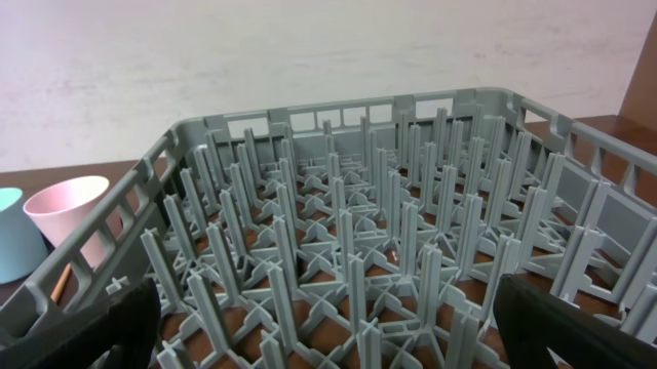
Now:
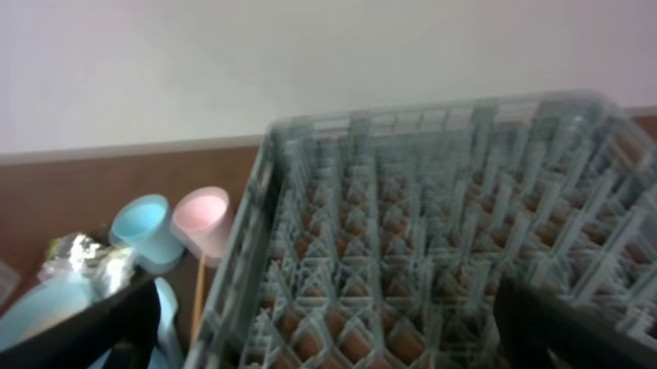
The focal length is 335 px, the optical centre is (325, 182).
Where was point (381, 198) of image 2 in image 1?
[300, 192]
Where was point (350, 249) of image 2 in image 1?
[260, 241]
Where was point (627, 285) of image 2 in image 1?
[563, 244]
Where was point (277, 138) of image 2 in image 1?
[184, 136]
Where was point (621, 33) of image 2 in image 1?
[510, 47]
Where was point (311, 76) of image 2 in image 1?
[228, 82]
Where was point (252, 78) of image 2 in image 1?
[163, 83]
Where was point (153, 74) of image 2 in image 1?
[45, 76]
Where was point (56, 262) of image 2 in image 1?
out of view
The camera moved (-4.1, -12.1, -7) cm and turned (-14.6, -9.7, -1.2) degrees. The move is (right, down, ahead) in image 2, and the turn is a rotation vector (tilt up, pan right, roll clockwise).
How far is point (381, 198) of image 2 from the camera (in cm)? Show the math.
Same point in image 1: (300, 192)
Lens distortion: small
Without the rotation = (300, 192) rotated by (14.6, 9.7, 1.2) degrees = (358, 105)
Disparity in y = 105 - 198 = -93 px
Pixels from centre = 105 - 182 = -77 px
Depth = (focal length * move down - pixels from centre * move ahead) / disparity = (335 * (-12.1) - (-77) * (-7)) / (-93) = (-4053.5 - 539) / (-93) = -4592.5 / (-93) = 49.4 cm
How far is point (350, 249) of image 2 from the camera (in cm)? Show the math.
Same point in image 1: (260, 241)
Lens distortion: small
Without the rotation = (260, 241) rotated by (14.6, 9.7, 1.2) degrees = (318, 154)
Disparity in y = 154 - 249 = -95 px
Pixels from centre = 154 - 182 = -28 px
Depth = (focal length * move down - pixels from centre * move ahead) / disparity = (335 * (-12.1) - (-28) * (-7)) / (-95) = (-4053.5 - 196) / (-95) = -4249.5 / (-95) = 44.7 cm
